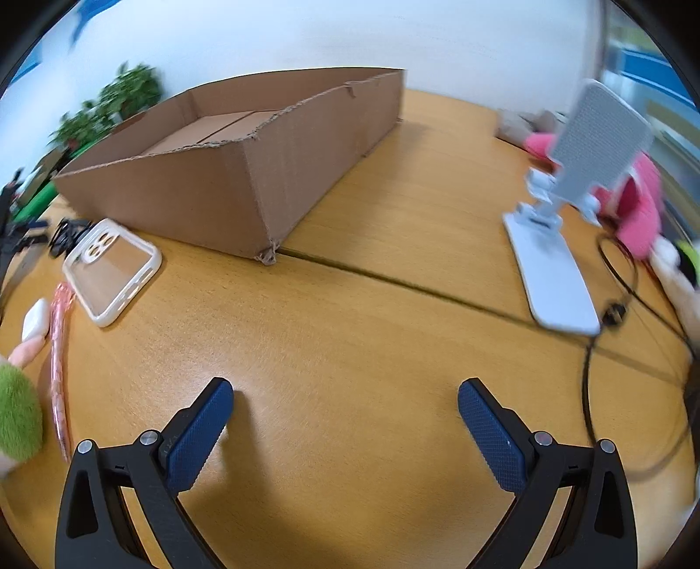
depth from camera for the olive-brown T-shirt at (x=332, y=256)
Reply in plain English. I don't see any olive-brown T-shirt in this image.
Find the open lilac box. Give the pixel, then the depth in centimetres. I don't see an open lilac box.
